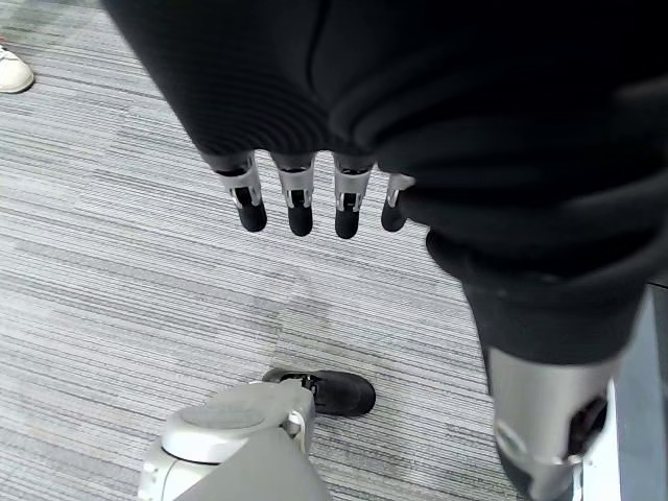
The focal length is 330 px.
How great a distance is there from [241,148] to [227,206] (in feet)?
1.96

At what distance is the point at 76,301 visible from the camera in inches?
21.91

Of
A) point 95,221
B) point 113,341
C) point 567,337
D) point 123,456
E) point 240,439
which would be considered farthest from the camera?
point 95,221

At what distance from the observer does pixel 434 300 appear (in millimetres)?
604

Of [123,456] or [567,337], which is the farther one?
[123,456]

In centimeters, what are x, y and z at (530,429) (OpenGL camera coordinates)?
(6.2, -5.3, -10.7)

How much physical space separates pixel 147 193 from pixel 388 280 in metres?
0.50

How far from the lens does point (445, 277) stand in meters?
0.62

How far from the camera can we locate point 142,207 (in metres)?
0.62

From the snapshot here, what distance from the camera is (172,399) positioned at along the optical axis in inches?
20.43

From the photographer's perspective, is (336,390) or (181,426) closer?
(181,426)

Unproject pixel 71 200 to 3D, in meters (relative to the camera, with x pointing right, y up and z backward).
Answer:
(-0.516, 0.128, -0.616)

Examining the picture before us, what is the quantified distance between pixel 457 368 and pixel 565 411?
0.50 m

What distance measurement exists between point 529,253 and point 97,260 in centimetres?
70.4

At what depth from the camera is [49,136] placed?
25.99 inches

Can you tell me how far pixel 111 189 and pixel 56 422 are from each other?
413 mm

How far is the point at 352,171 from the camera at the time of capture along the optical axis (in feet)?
0.40

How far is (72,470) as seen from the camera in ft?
1.56

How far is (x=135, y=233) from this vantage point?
60.5 cm

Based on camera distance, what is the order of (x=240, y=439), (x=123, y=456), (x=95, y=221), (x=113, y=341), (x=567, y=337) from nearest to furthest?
(x=567, y=337) < (x=240, y=439) < (x=123, y=456) < (x=113, y=341) < (x=95, y=221)

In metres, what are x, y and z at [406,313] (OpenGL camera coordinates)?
(0.115, -0.082, -0.591)

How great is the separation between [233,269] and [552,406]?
0.57 metres

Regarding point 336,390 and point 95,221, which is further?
point 95,221
